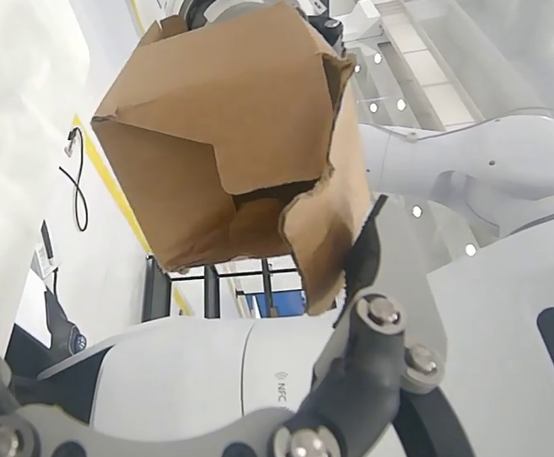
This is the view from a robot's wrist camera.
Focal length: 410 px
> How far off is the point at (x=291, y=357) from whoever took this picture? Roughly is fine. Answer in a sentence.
The z-distance from the camera to the point at (x=291, y=357) is 444 millimeters.
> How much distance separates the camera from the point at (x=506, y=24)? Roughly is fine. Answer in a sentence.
From the viewpoint of this photo, the point at (x=506, y=24) is 4816 millimeters away.
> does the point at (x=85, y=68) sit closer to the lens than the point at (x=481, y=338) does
No.
